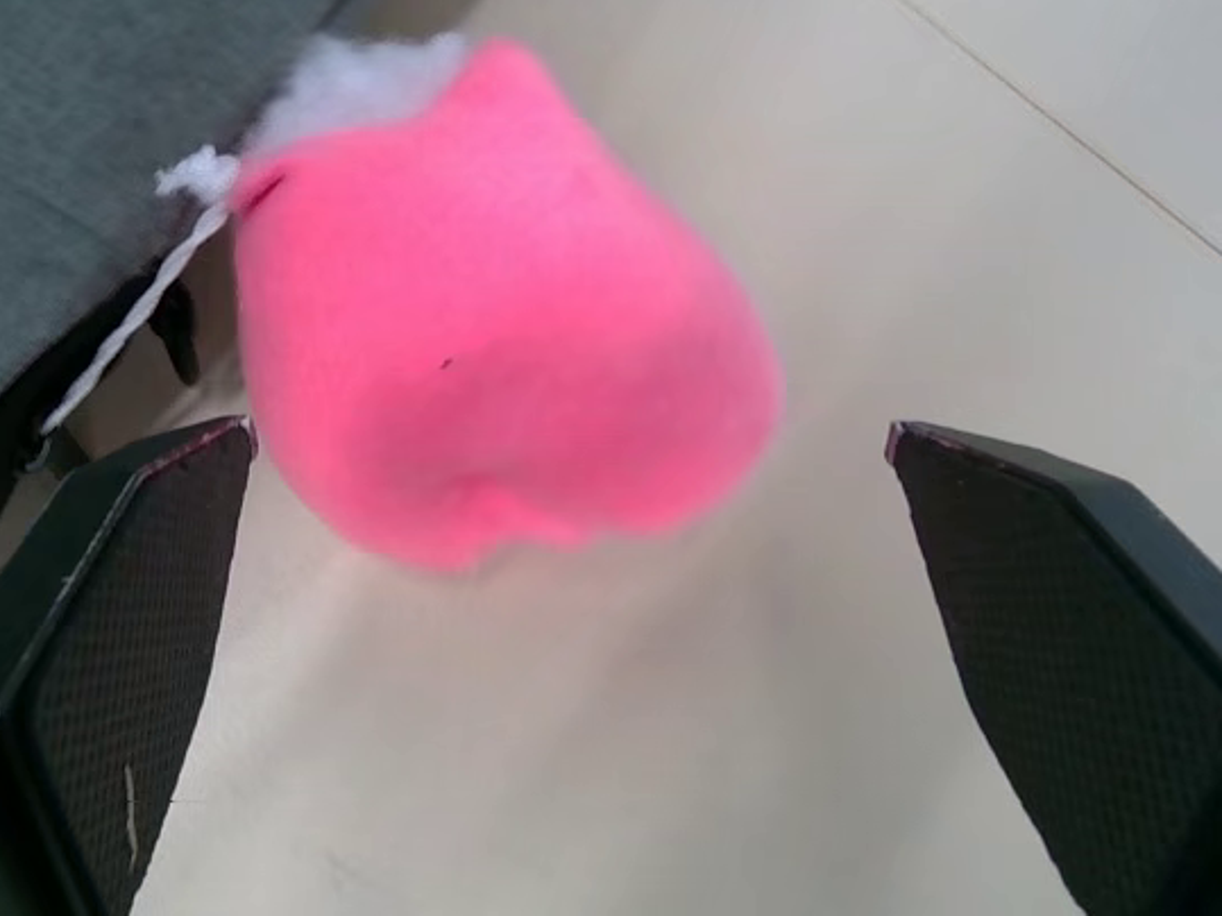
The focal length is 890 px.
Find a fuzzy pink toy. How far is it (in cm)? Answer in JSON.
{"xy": [497, 316], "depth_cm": 12.0}
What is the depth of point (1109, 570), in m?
0.07
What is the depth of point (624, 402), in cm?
12.9
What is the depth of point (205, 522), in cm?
8.9
